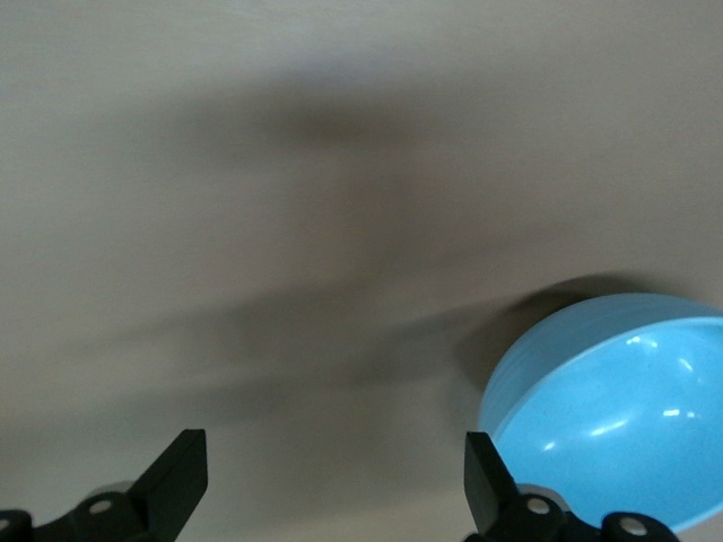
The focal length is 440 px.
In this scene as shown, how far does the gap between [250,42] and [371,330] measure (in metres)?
0.13

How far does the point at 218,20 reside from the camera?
145 millimetres

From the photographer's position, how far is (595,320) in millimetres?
171

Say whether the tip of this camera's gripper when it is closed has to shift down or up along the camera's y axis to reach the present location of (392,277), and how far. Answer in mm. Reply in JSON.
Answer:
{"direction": "up", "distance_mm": 62}

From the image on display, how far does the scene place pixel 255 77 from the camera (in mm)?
154

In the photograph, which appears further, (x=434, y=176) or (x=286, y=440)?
(x=286, y=440)

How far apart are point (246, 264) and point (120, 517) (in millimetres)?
107

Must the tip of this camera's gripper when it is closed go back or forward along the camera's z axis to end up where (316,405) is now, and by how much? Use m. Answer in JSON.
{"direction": "forward", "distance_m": 0.062}

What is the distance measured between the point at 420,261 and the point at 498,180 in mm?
46

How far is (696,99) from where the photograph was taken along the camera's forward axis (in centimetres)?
16.7

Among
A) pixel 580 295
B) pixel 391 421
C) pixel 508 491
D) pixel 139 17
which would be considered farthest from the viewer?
pixel 391 421

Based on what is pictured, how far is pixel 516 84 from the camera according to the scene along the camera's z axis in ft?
0.53

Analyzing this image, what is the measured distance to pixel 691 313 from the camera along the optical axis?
158mm

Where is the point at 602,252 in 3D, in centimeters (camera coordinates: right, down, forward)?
(10.6, -1.1, 19.4)

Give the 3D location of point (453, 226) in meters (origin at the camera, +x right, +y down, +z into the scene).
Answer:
(0.037, -0.021, 0.185)

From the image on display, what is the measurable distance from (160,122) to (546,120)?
0.14 metres

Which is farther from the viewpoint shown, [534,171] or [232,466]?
[232,466]

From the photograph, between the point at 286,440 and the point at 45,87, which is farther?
the point at 286,440

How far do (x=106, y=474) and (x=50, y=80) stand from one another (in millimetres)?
202

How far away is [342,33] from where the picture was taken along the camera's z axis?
0.15 meters

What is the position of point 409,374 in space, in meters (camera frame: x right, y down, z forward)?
(0.022, 0.049, 0.220)

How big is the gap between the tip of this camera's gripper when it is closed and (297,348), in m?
0.06

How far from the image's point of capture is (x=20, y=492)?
242mm

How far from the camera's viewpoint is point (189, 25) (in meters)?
0.15

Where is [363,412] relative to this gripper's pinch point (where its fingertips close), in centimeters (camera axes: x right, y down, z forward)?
(0.9, 1.0, 6.6)

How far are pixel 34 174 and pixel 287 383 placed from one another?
0.450 ft

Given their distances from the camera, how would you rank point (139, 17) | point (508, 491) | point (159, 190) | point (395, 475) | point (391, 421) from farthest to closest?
point (395, 475)
point (391, 421)
point (159, 190)
point (139, 17)
point (508, 491)
